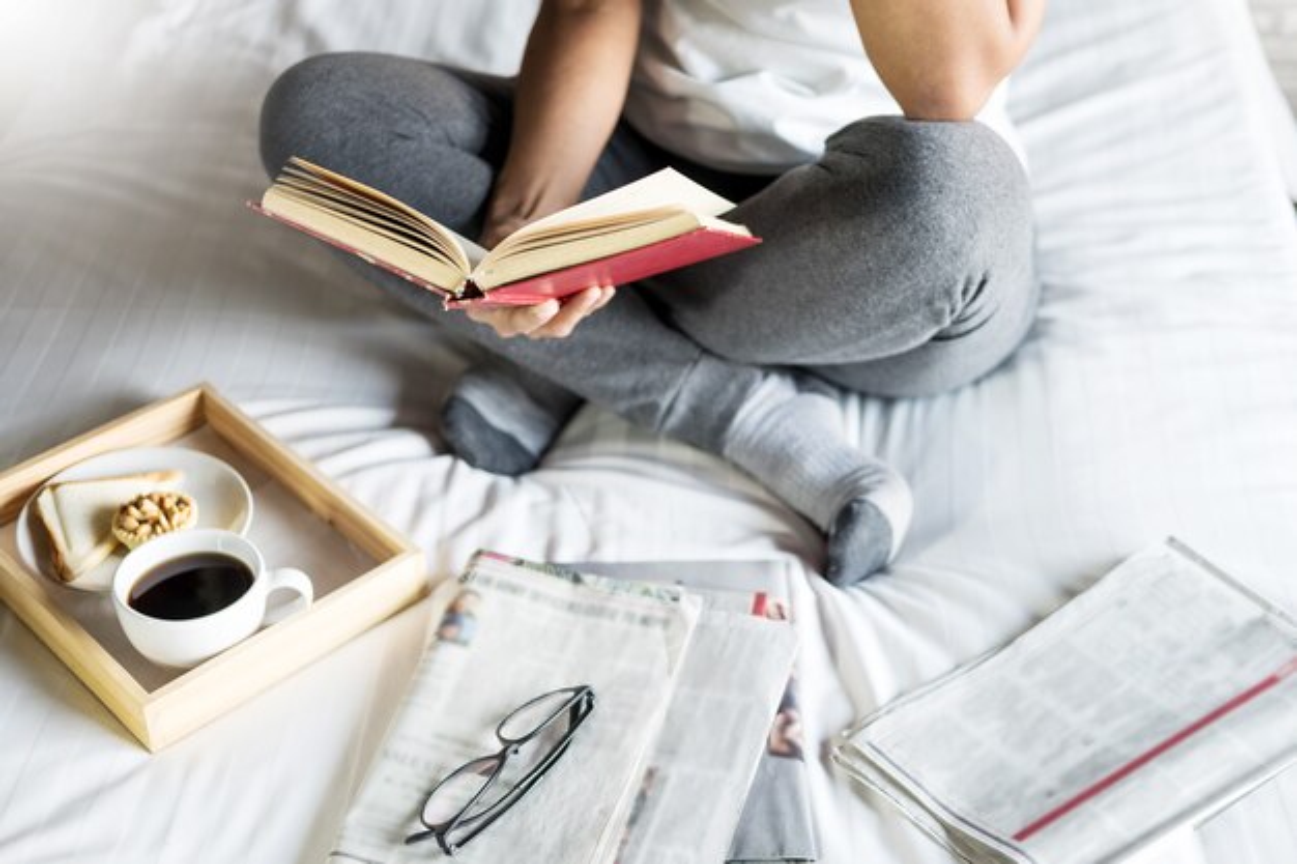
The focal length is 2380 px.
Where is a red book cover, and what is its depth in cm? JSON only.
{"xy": [577, 272], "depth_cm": 130.2}
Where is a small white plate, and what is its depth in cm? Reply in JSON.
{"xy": [195, 483], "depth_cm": 143.3}
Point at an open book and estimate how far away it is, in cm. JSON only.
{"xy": [523, 255], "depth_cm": 129.0}
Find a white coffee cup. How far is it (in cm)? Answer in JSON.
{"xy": [216, 622], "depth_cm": 130.4}
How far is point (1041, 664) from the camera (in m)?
1.375
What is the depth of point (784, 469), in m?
1.511
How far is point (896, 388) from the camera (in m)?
1.581
